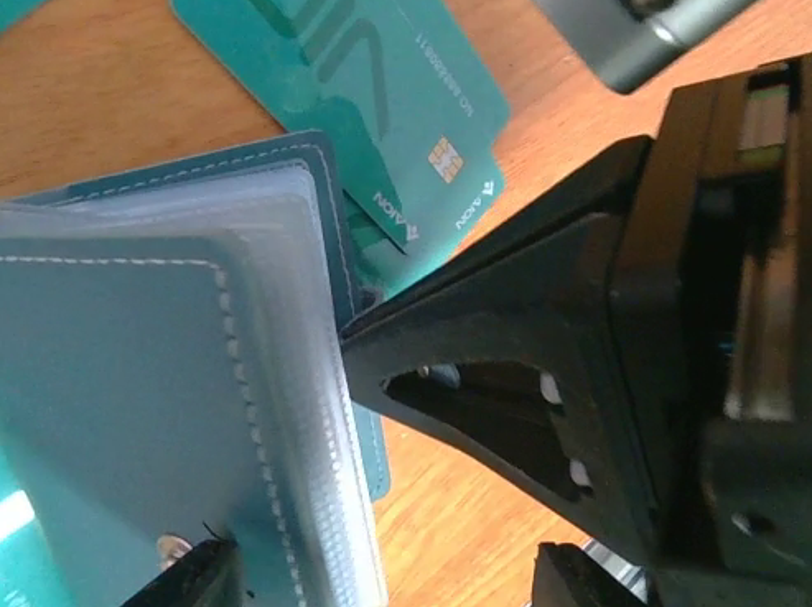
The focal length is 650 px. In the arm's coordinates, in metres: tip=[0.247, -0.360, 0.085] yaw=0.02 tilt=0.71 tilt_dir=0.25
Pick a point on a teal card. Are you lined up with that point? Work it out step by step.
Teal card: pixel (331, 45)
Where the gripper would land if it went straight down: (188, 420)
Error right in the picture ≈ 0.040 m
Error up in the picture ≈ 0.083 m
Picture right, in the arm's axes = (cos(yaw), sin(yaw)) = (cos(0.02), sin(0.02)) = (1.000, 0.020)
Picture up, in the arm's axes = (-sin(yaw), cos(yaw)) = (-0.020, 1.000)
Move = error right × picture right + error up × picture up = 0.040 × (1.000, 0.020) + 0.083 × (-0.020, 1.000) = (0.038, 0.084) m
Goal = tip + move = (0.247, -0.360) + (0.038, 0.084) = (0.285, -0.276) m
Length of the move = √(0.038² + 0.084²) = 0.092 m
Lined up (within 0.02 m)? 0.092 ≥ 0.02, so no
